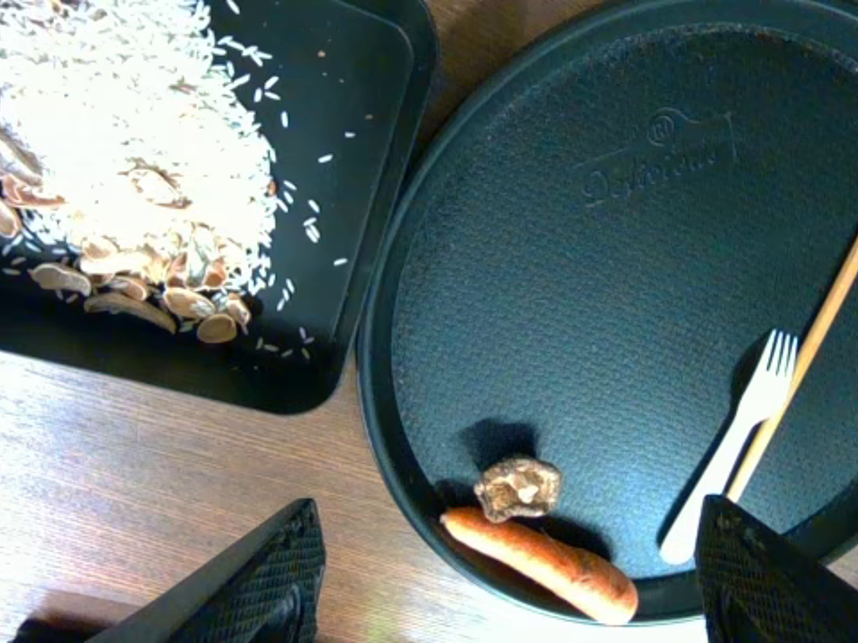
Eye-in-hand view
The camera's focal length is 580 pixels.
**Question:** If you had to move the carrot by hand to line it up with the gripper, which sideways direction in the image would you move it?
**Answer:** left

**Question:** right or left: which way should the round tray near 653,175 be moved, in this photo, to come into line with the gripper?
**Answer:** left

**Question:** gripper needs to back off from the carrot — up or down in the frame?
**Answer:** up

**Question:** Should the round tray near 653,175 go down or up in the frame in order to reach the carrot?
**Answer:** down

